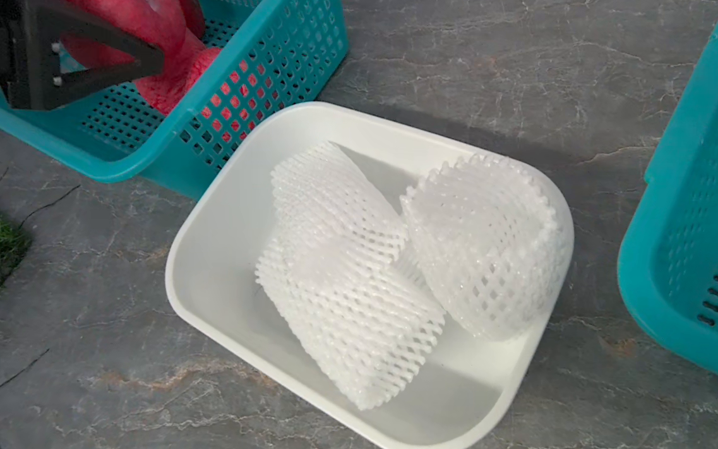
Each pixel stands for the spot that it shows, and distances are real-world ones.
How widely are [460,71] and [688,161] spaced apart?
0.248 m

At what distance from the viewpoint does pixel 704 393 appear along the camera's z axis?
0.642 feet

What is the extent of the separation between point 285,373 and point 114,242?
28.3 centimetres

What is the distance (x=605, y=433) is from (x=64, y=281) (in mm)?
467

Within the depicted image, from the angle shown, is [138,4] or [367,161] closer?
[367,161]

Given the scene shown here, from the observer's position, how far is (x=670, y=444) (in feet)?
0.630

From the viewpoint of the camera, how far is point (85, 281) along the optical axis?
440 millimetres

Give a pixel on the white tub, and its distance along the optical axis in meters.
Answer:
(202,299), 0.305 meters

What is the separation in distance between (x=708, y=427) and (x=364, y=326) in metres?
0.197

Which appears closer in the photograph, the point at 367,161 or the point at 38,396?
the point at 367,161

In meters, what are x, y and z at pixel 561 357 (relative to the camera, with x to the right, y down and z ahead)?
(0.126, 0.077, 0.238)

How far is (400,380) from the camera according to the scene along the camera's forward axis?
22.1cm

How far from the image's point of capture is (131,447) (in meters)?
0.338

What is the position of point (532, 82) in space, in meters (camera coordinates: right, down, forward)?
(0.147, -0.111, 0.345)

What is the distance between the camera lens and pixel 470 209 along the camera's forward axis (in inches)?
6.31

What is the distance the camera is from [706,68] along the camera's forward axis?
0.178m

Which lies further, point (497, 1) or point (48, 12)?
point (497, 1)

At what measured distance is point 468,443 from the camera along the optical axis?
0.594 feet
